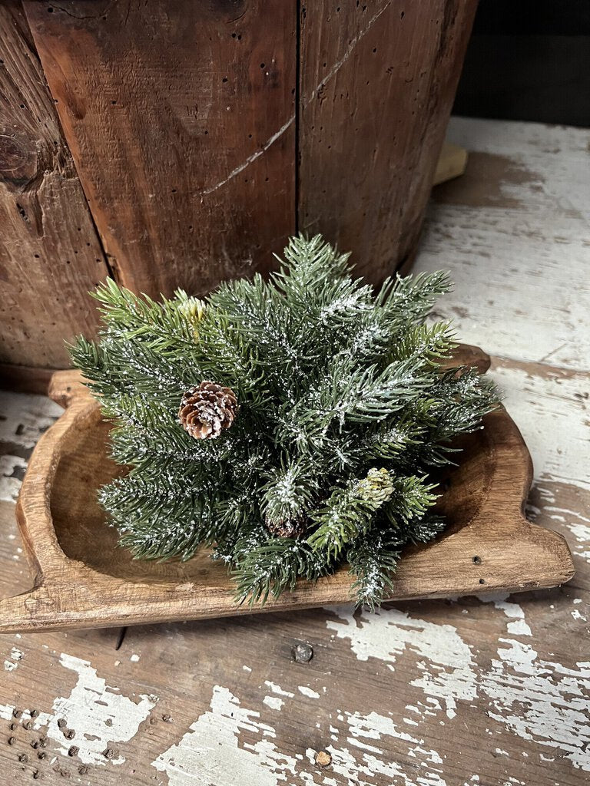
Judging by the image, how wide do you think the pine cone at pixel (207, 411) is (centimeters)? 3.2cm
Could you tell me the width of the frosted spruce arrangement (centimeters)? 22.0cm
